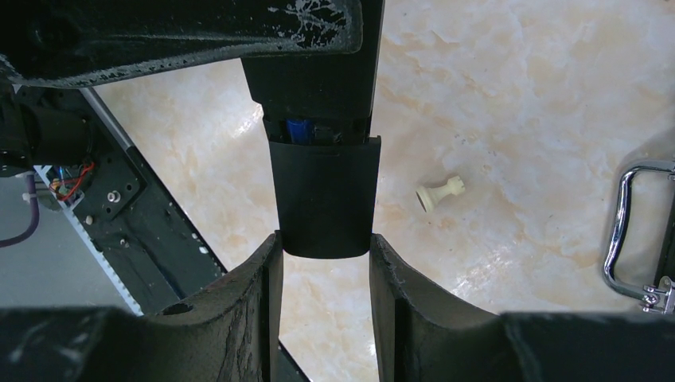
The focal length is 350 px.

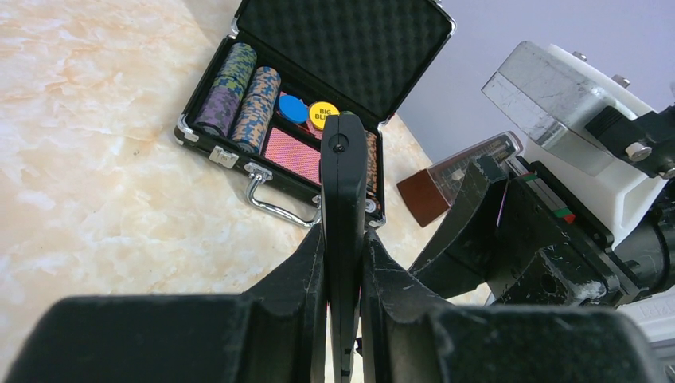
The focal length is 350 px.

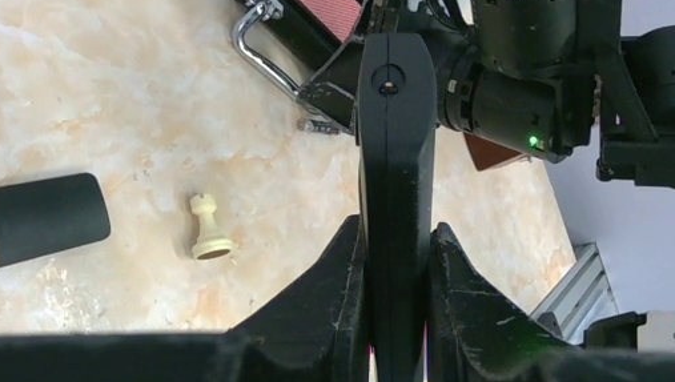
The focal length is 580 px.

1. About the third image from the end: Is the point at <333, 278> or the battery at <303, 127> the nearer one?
The battery at <303, 127>
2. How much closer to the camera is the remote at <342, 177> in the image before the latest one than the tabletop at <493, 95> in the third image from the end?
19.1 cm
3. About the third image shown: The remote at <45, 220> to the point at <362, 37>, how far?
20.8 cm
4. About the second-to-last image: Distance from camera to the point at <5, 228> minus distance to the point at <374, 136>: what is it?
-32.3 cm
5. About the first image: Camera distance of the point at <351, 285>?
33.3 cm
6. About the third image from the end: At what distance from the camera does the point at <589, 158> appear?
27.4 cm
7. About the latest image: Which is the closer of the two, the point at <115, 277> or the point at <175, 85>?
The point at <115, 277>
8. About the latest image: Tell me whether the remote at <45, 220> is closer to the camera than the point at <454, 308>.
No
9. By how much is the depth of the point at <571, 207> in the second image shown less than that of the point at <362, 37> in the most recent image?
22.2 cm
